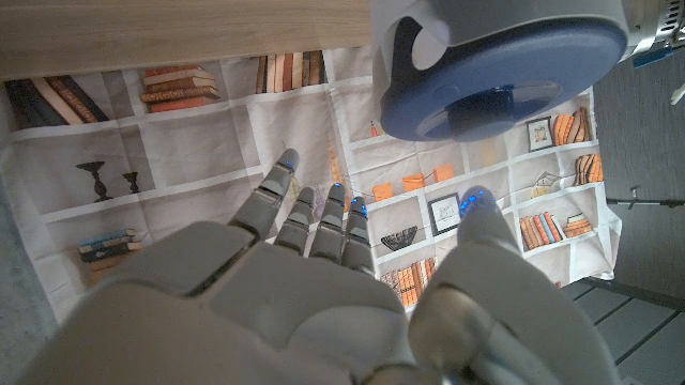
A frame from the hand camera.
Of the lid at (503, 64) and the spot at (61, 206), the one in front from the camera's view is the lid at (503, 64).
The lid at (503, 64) and the spot at (398, 162) sit about 0.539 m from each other.
Measured point to point, the spot at (390, 111) and the spot at (84, 281) are 0.699 m apart.
